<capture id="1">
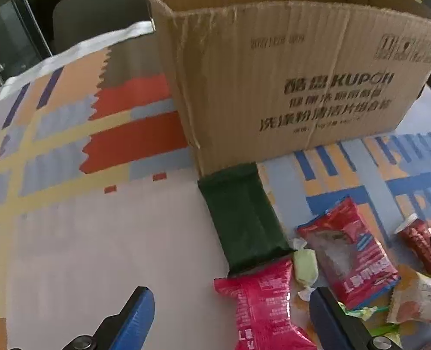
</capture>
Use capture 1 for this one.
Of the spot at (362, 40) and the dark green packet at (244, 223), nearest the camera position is the spot at (362, 40).
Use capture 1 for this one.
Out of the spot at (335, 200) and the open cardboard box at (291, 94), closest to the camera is the open cardboard box at (291, 94).
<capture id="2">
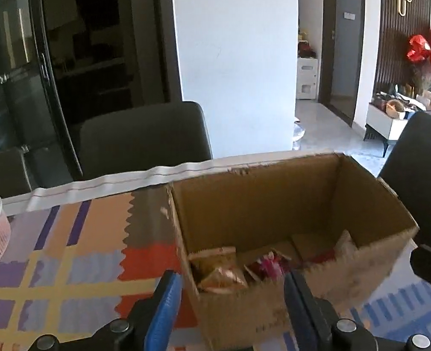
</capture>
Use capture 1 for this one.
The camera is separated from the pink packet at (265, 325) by fourteen centimetres.
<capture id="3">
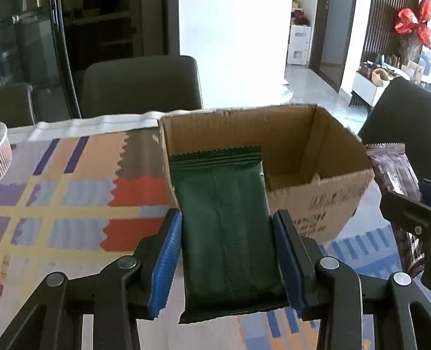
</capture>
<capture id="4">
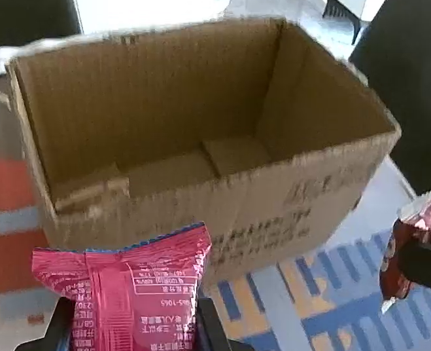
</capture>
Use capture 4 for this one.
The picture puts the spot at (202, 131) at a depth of thirty-nine centimetres.
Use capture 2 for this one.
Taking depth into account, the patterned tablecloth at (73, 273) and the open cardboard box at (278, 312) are thirty-four centimetres apart.
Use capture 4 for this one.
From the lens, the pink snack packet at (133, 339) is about nine centimetres away.
